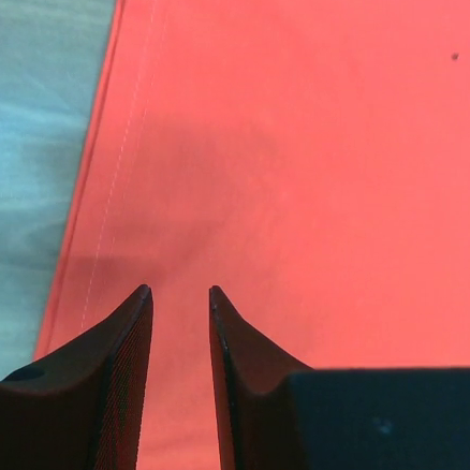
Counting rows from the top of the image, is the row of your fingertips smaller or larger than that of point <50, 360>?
smaller
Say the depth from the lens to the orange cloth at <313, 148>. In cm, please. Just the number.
19.9
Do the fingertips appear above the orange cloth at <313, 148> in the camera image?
no
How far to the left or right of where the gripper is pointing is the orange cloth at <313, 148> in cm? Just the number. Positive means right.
6.2
